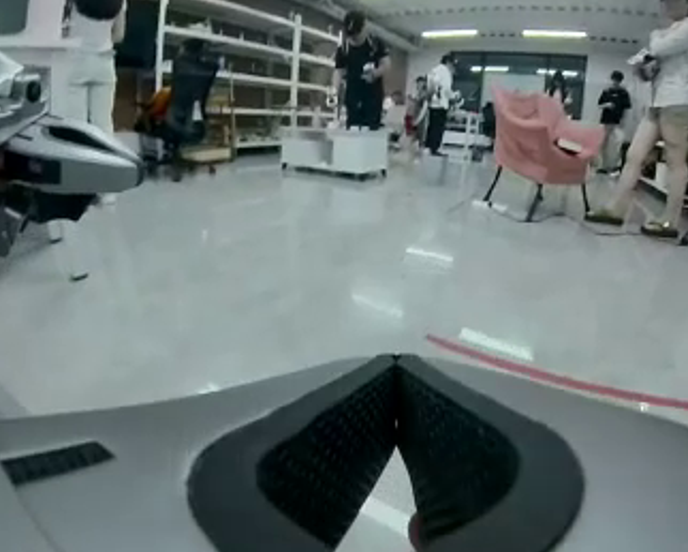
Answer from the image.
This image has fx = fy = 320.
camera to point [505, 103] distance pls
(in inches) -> 70.4 inches
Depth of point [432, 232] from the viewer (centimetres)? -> 156.9 centimetres
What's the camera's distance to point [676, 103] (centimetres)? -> 102.7 centimetres
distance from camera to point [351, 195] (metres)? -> 2.235 metres
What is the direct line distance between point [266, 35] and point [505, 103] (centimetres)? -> 387.6 centimetres
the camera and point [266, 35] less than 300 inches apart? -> yep
